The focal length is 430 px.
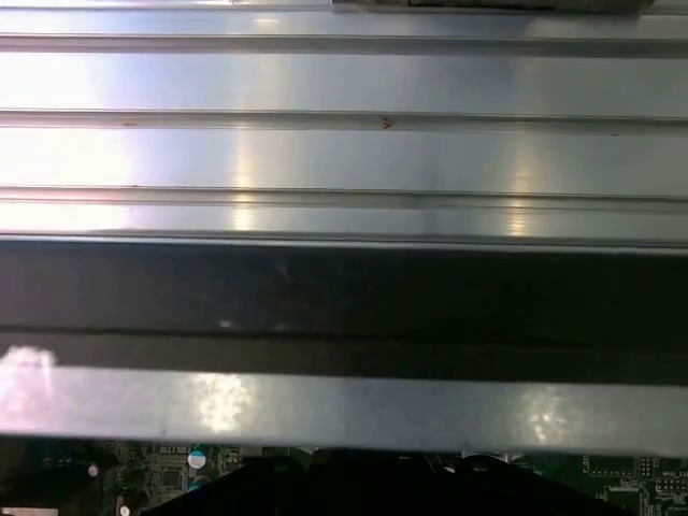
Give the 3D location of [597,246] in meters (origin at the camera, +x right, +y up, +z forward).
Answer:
(0.134, 0.008, 0.221)

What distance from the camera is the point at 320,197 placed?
0.224 meters

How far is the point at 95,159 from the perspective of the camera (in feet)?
0.727

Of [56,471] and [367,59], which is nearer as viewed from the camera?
[56,471]

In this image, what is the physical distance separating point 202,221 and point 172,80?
0.246ft

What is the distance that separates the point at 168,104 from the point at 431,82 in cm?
13.7

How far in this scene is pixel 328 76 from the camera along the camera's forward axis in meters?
0.219

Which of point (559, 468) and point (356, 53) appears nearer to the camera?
point (559, 468)

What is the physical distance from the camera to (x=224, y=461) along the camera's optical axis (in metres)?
0.186

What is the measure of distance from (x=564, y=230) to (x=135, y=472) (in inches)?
9.37

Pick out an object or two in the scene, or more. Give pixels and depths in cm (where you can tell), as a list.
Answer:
- motherboard (162, 473): 18.8 cm
- case (344, 302)

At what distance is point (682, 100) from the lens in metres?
0.213

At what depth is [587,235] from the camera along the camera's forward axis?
0.221 m

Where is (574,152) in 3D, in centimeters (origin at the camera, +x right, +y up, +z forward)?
(12.0, 5.7, 21.7)

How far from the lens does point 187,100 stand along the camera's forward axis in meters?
0.220

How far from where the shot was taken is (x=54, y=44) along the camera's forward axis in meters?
0.220

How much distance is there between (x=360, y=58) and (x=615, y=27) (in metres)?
0.131
